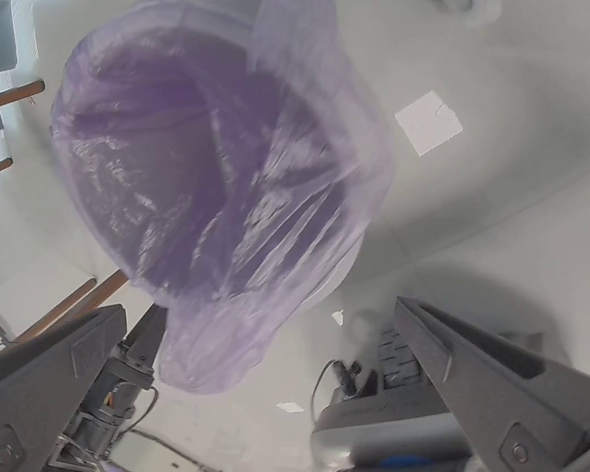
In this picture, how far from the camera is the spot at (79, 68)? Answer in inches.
5.0 inches
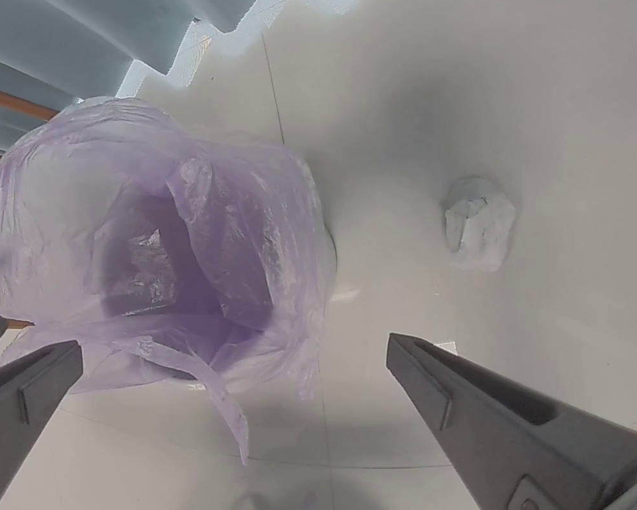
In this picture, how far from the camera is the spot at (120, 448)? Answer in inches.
23.4 inches
